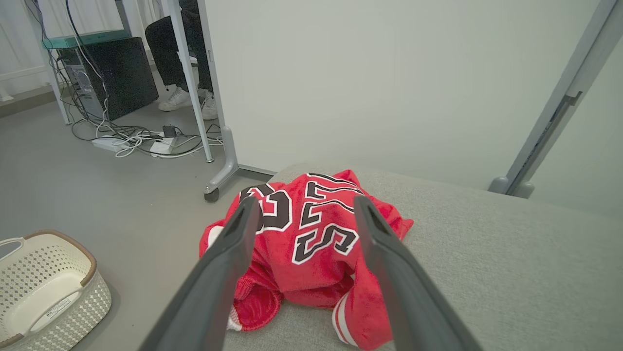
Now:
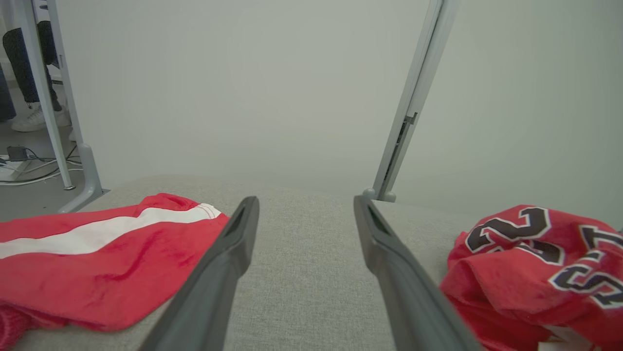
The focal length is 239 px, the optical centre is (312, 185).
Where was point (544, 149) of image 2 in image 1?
out of view
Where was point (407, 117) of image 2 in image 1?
[566, 96]
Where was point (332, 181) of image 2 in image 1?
[456, 166]
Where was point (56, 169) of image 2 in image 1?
[198, 144]
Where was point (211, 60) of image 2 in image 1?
[342, 45]
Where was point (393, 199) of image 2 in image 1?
[529, 191]
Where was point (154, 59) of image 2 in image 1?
[287, 49]
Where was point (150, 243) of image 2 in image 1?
hidden
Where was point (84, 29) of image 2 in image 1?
[229, 26]
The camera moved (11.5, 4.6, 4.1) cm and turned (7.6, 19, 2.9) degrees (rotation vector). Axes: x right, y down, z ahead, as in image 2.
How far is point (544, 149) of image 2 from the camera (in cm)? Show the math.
Same point in image 1: out of view, so can't triangulate
Estimated depth ≈ 73.6 cm
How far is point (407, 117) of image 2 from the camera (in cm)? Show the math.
Same point in image 1: (566, 96)
Lens distortion: too large to triangulate
Estimated depth ≈ 71.4 cm
